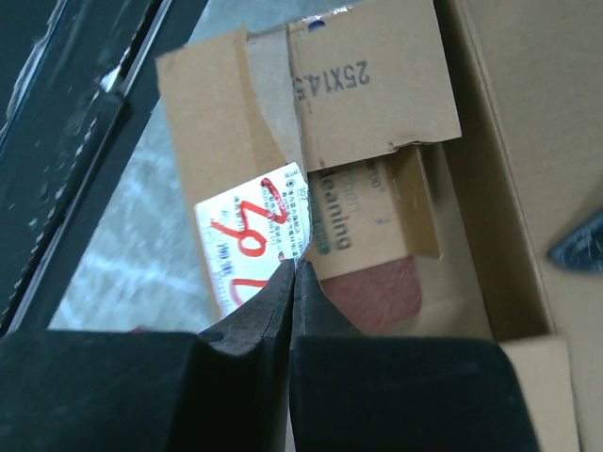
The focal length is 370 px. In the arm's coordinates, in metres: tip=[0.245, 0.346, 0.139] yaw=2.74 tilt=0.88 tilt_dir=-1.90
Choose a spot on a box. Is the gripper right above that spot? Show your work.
Box: at (526, 65)
Spot straight below the gripper: (311, 253)
Error right in the picture: about 0.100 m
Error up in the picture: about 0.090 m
Picture right, in the arm's axes = (cos(yaw), sin(yaw)) = (cos(2.74), sin(2.74)) = (-0.920, 0.391)
Picture up, in the arm's axes = (-sin(yaw), cos(yaw)) = (-0.391, -0.920)
Move = error right * picture right + error up * picture up = 0.100 * (-0.920, 0.391) + 0.090 * (-0.391, -0.920) = (-0.127, -0.044) m
Target = tip + move = (0.245, 0.346) + (-0.127, -0.044) = (0.118, 0.302) m
Distance to move = sqrt((-0.127)^2 + (-0.044)^2) = 0.134 m
Lined up (within 0.02 m)? 0.134 >= 0.02, so no
